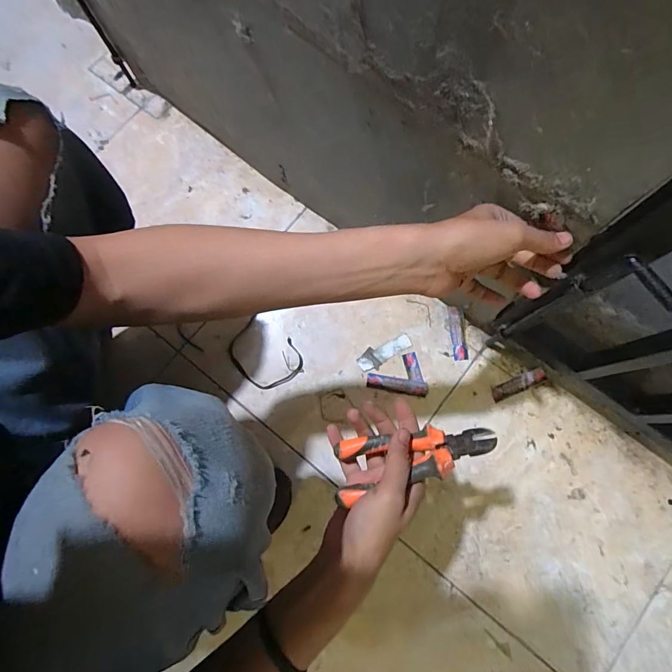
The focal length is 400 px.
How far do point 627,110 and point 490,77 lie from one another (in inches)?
3.68

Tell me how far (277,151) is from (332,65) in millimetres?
255

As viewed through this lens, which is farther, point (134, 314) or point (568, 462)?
point (568, 462)

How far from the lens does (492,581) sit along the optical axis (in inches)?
23.56

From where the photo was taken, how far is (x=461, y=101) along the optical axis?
32.2 centimetres

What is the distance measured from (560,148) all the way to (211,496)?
33.2cm

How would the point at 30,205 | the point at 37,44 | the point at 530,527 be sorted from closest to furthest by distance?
the point at 30,205
the point at 530,527
the point at 37,44

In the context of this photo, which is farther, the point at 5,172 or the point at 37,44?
the point at 37,44

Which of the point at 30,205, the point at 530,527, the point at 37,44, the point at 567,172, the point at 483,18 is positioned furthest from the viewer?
the point at 37,44

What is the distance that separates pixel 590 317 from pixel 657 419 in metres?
0.28

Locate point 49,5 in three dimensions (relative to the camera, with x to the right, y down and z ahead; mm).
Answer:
(-615, -710, 868)

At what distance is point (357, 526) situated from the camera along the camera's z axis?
0.34m

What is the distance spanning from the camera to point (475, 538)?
61.5 centimetres

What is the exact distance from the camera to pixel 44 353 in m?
0.40

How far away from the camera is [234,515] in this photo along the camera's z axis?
0.702 feet

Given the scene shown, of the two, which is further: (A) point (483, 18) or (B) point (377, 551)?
(B) point (377, 551)

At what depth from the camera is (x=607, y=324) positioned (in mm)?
767

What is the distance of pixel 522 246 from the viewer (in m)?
0.34

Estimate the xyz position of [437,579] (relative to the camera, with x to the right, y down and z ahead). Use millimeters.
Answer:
(152, 364, 603)

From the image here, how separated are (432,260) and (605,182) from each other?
132mm

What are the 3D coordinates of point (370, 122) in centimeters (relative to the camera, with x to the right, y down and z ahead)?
(3.6, -22.1, 41.7)

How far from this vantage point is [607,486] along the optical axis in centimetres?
62.7
